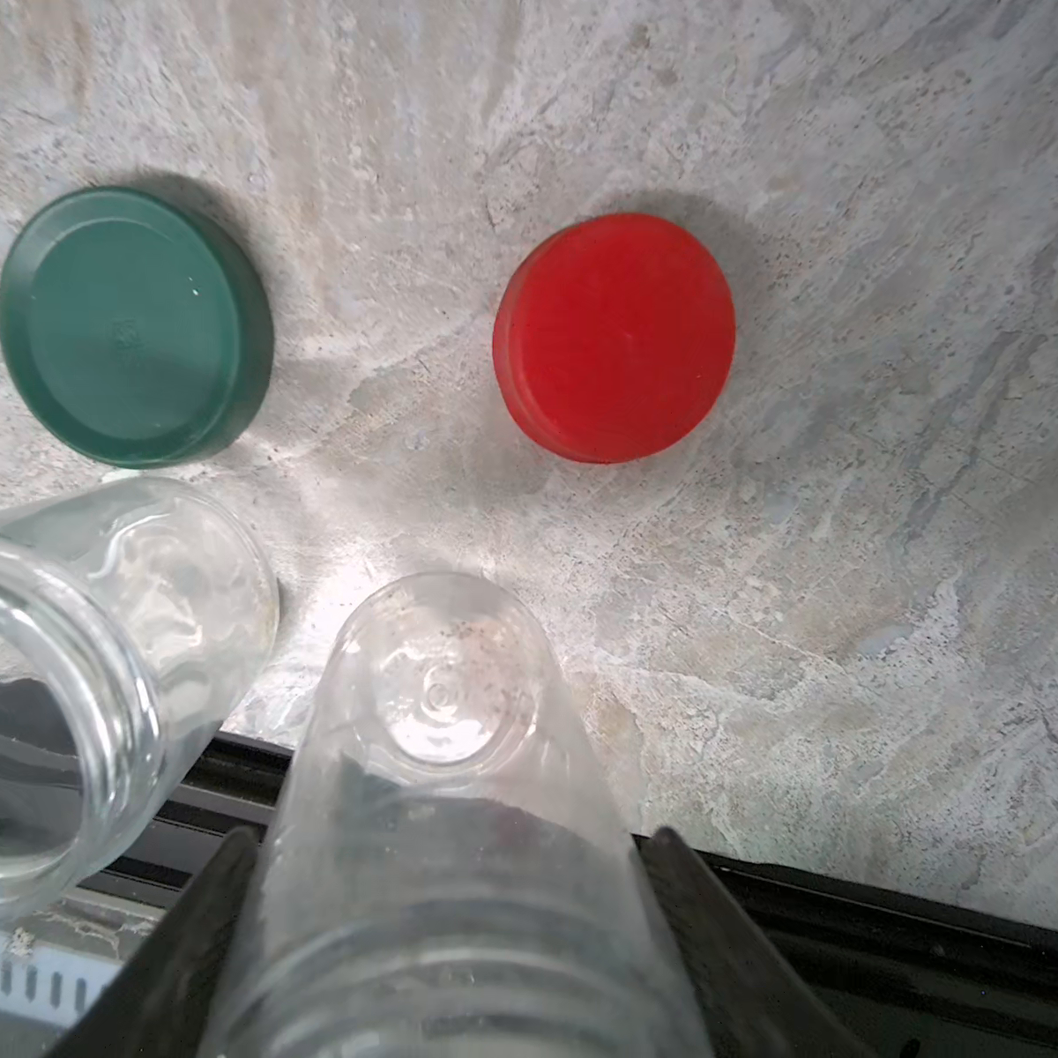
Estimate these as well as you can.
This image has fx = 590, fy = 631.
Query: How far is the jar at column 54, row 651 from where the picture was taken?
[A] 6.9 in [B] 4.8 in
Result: B
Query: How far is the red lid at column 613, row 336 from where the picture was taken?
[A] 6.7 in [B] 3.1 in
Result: A
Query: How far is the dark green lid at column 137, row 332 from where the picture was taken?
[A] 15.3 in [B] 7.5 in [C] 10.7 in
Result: B
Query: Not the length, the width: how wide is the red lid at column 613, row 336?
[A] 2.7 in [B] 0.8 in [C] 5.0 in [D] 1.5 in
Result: A
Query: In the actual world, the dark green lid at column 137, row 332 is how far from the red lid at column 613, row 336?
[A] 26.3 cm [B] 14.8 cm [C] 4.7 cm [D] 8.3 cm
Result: B
